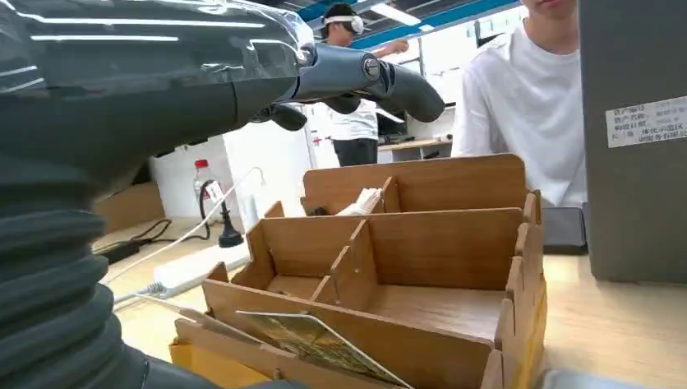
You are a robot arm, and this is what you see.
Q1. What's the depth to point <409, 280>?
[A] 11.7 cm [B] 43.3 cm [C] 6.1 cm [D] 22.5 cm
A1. [D] 22.5 cm

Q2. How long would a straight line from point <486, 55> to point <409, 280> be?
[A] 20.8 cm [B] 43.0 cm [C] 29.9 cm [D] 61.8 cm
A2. [D] 61.8 cm

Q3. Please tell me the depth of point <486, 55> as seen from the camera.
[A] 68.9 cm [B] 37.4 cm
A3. [A] 68.9 cm

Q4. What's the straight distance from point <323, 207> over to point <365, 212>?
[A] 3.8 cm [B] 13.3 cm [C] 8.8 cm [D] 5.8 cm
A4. [D] 5.8 cm

